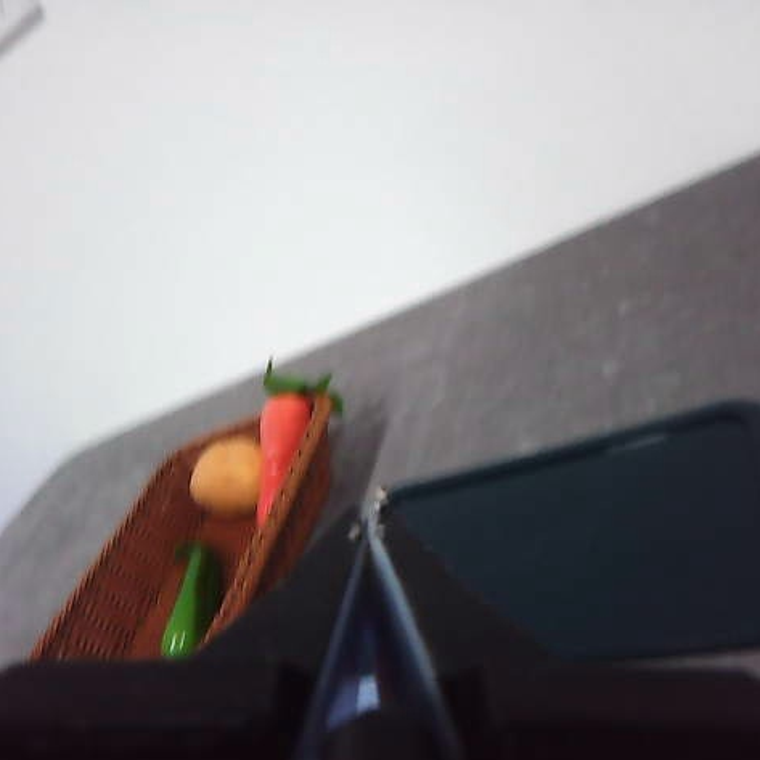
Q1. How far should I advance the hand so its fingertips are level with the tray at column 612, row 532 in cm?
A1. 22.5

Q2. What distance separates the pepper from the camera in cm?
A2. 49.2

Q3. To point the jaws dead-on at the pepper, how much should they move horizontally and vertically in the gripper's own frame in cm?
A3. 12.2 left; 24.5 down

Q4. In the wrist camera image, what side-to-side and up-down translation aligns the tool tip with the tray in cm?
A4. 13.5 right; 14.8 down

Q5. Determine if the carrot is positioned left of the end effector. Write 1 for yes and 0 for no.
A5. 1

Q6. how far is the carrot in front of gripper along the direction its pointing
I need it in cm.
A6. 39.2

